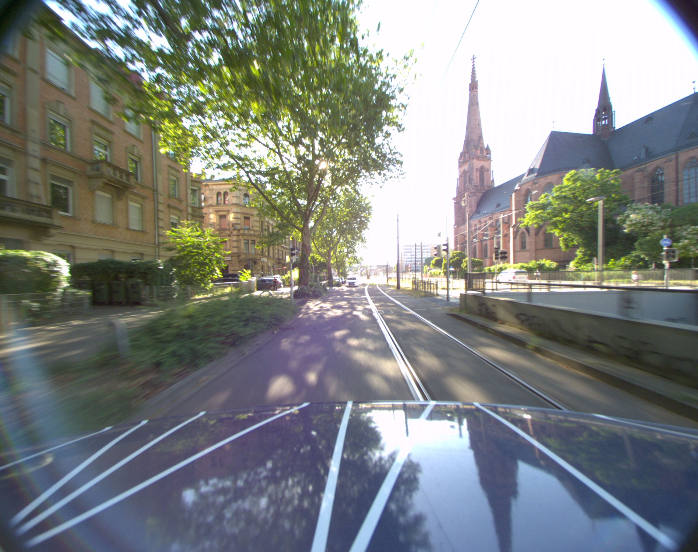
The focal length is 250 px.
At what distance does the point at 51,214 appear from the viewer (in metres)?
11.9

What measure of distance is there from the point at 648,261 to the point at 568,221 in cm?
1495

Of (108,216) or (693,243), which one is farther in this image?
(693,243)

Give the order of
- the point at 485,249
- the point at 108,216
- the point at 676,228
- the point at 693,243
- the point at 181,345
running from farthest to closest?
the point at 485,249 > the point at 676,228 > the point at 693,243 > the point at 108,216 > the point at 181,345

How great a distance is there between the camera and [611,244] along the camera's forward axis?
3622 centimetres

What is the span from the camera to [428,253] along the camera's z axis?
4441cm

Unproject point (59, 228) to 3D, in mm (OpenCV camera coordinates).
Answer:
(-14434, -2515, 12183)

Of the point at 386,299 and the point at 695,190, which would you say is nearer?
the point at 386,299

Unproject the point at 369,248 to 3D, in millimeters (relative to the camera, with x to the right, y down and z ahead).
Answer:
(4325, -6992, 56914)

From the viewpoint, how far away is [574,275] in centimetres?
3694

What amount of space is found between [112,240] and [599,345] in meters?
23.2

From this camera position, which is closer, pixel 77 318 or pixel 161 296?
pixel 77 318

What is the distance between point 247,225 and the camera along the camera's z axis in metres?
38.8

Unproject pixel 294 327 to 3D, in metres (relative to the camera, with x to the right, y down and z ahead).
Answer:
(-1.88, 1.66, 8.27)

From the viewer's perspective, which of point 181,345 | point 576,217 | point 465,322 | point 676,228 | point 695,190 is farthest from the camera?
point 695,190

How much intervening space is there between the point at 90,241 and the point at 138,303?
645 centimetres

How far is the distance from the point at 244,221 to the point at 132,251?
21.8 meters

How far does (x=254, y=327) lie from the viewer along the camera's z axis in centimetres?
610

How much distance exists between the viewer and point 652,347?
8467mm

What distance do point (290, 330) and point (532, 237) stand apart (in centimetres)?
5804

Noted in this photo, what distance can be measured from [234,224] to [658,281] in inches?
2116

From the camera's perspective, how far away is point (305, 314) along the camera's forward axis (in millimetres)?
11064

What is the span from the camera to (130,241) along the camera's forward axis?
17.4m
